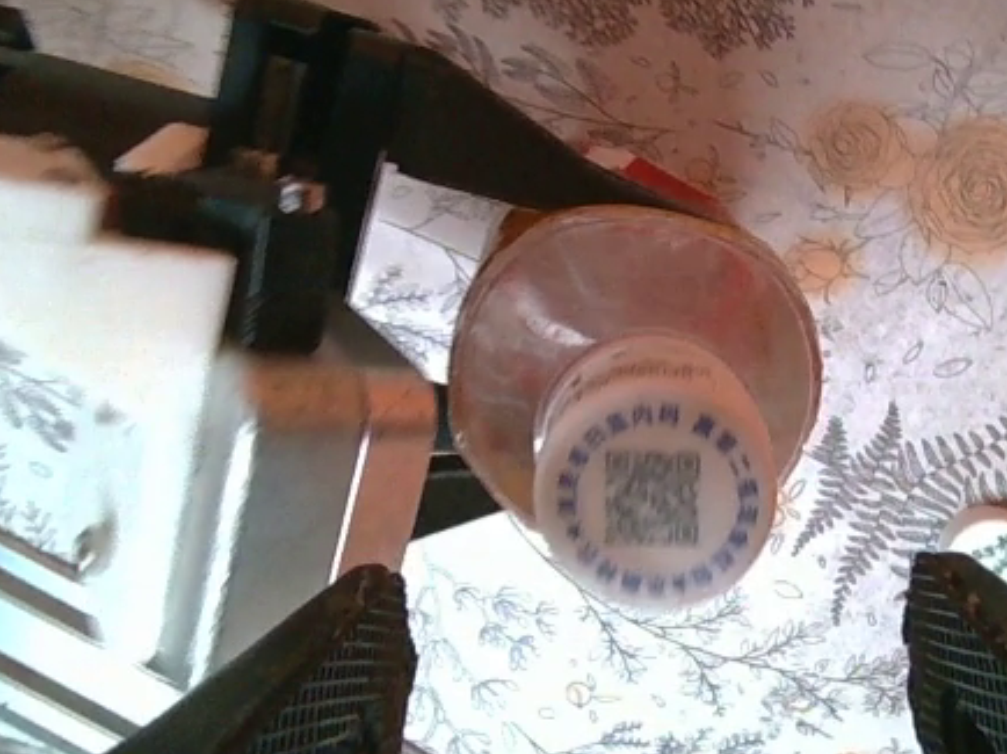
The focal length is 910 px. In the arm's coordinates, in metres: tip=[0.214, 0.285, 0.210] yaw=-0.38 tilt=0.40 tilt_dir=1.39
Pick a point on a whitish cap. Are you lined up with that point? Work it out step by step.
Whitish cap: pixel (655, 474)
Spot straight below the gripper: (668, 557)
Offset right in the picture ≈ -0.001 m
Offset up in the picture ≈ 0.010 m
Picture right, in the arm's axes = (cos(yaw), sin(yaw)) = (cos(-0.38), sin(-0.38)) = (0.929, -0.371)
Picture up, in the arm's axes = (-sin(yaw), cos(yaw)) = (0.371, 0.929)
Move = offset right × picture right + offset up × picture up = -0.001 × (0.929, -0.371) + 0.010 × (0.371, 0.929) = (0.003, 0.010) m
New position = tip + move = (0.214, 0.285) + (0.003, 0.010) = (0.217, 0.295) m
Distance to move = √(0.003² + 0.010²) = 0.010 m
Lined up (within 0.02 m)? 0.010 < 0.02, so yes
